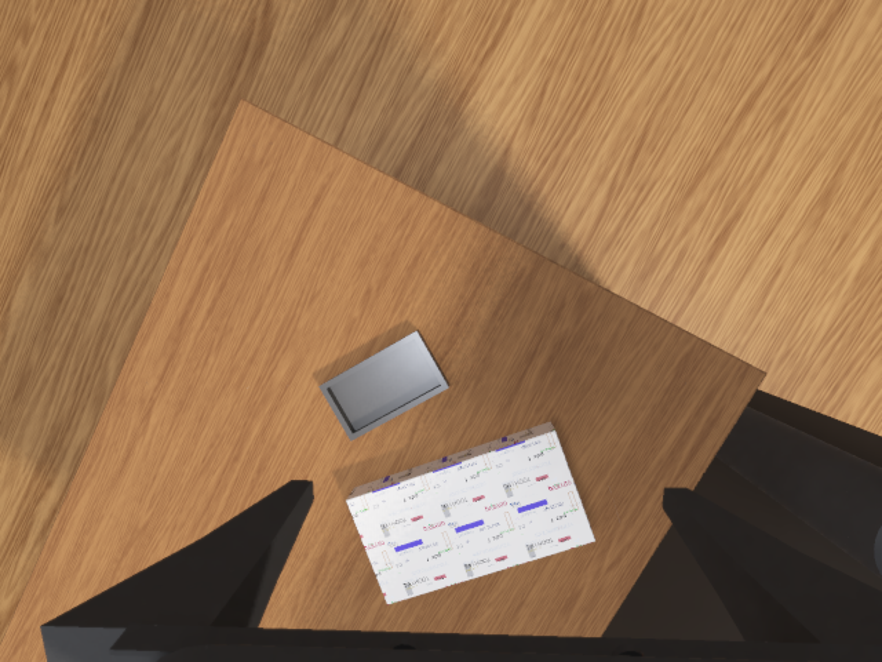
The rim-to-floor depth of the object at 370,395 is 1 centimetre.
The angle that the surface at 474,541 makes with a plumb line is 90°.
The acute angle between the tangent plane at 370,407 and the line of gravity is 90°.
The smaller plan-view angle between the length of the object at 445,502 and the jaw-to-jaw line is 21°.
